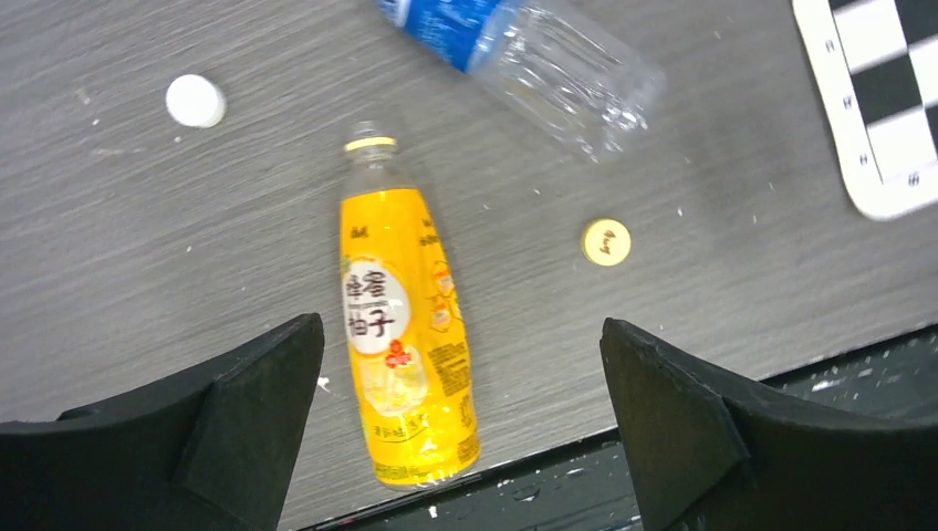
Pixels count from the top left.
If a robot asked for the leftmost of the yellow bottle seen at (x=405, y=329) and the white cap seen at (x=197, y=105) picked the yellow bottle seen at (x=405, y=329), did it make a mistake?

Yes.

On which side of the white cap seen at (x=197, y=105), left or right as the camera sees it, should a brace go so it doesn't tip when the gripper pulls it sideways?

Right.

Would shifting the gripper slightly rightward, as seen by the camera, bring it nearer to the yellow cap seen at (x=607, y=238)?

Yes.

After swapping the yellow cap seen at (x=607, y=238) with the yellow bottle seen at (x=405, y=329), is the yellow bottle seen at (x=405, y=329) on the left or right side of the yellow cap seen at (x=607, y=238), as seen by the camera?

Right.

